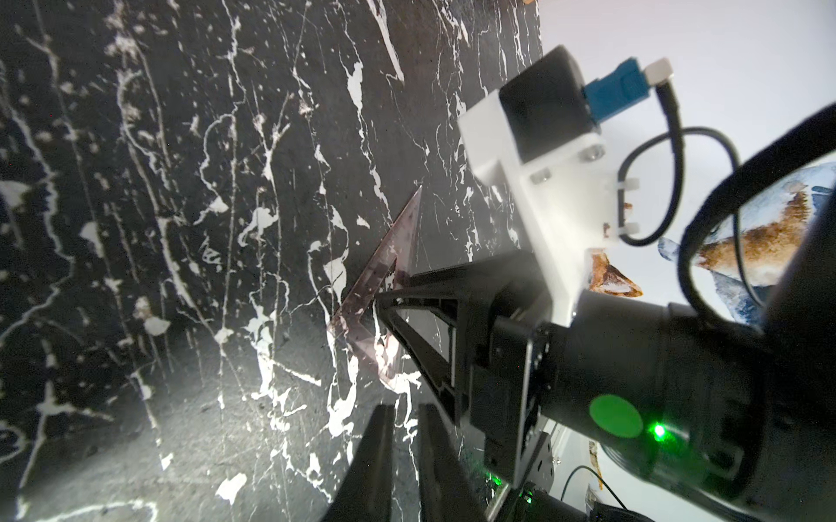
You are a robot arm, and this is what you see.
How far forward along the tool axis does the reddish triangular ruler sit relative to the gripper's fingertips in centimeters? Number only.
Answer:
11.7
